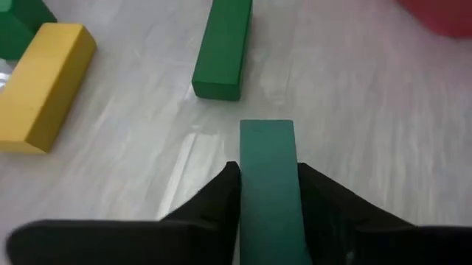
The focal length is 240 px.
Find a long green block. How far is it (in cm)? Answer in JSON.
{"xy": [223, 48], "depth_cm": 11.9}
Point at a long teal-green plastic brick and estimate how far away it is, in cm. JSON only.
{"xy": [267, 177], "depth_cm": 9.0}
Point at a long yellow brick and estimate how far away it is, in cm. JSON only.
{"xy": [44, 85], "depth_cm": 11.1}
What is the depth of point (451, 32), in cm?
13.9
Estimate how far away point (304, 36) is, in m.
0.139
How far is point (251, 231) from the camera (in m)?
0.081
